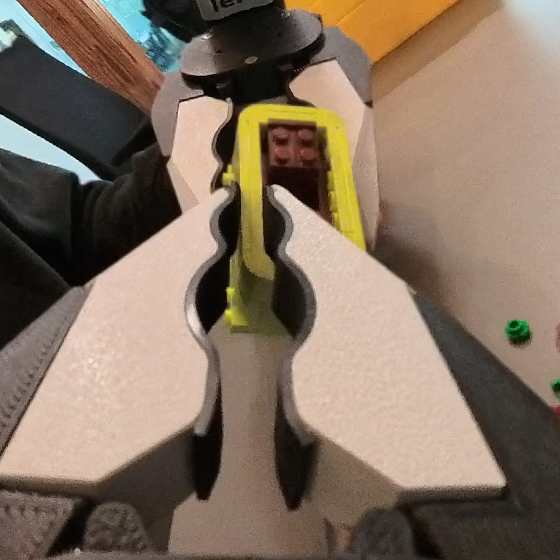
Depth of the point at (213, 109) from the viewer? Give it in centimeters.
22.6

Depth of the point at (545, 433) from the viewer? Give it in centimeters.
7.4

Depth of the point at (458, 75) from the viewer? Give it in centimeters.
34.4

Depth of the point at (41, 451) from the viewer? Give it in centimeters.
6.8

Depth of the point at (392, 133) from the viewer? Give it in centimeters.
34.7

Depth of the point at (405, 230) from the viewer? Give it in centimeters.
26.4

